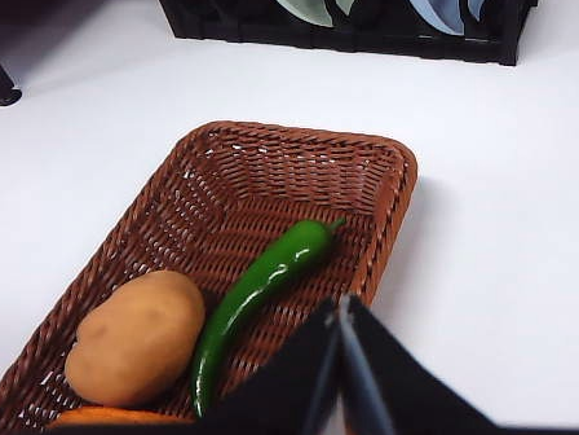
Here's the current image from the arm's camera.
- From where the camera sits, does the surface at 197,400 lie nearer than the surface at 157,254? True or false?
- true
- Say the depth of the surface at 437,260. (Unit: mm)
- about 421 millimeters
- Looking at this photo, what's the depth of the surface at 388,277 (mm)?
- about 421 millimeters
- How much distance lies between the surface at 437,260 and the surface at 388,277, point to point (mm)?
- about 38 millimeters
